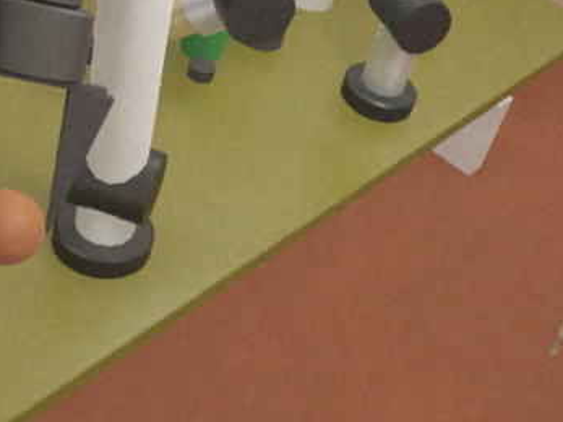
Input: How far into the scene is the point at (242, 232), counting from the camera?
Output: Approximately 4.5ft.
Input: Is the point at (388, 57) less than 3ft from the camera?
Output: No.
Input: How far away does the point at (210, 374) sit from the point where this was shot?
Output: Approximately 7.9ft.
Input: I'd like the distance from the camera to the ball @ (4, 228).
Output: Approximately 2.6ft.
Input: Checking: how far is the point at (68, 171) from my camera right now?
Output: Approximately 2.6ft.
